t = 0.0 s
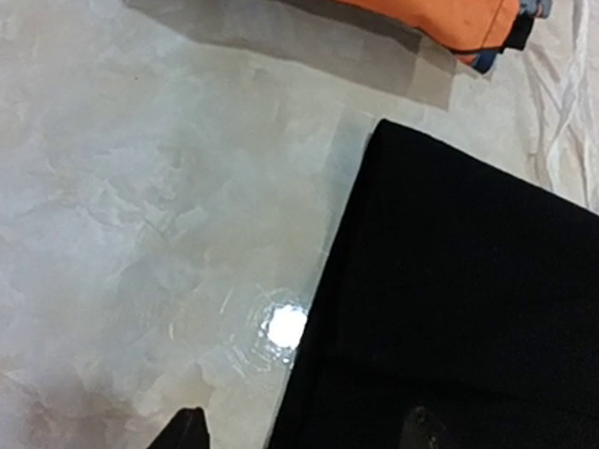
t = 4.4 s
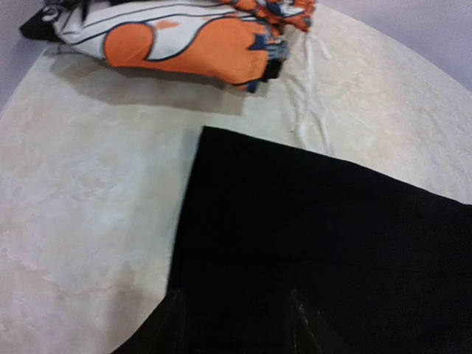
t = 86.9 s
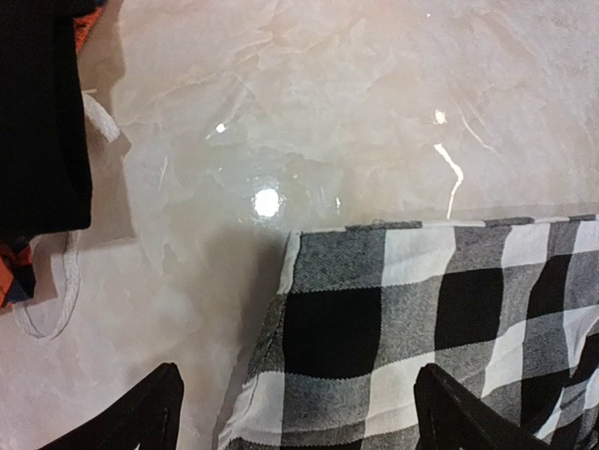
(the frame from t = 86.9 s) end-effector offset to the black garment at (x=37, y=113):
left by 8 centimetres, up by 9 centimetres, forward by 1 centimetre
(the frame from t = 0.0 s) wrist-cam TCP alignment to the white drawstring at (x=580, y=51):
right by 14 centimetres, up by 5 centimetres
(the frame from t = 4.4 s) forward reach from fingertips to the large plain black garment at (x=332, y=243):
9 centimetres
